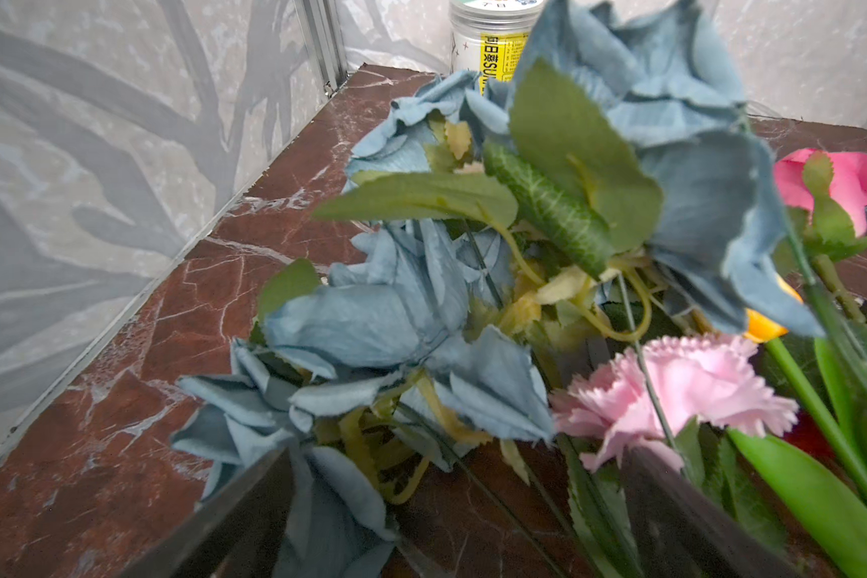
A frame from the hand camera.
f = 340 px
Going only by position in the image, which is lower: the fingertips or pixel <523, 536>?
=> Pixel <523, 536>
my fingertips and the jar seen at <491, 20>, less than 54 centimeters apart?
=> Yes
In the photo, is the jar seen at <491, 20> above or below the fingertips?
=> Above
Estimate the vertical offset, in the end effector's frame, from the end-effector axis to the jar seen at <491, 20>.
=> 13.5 centimeters up
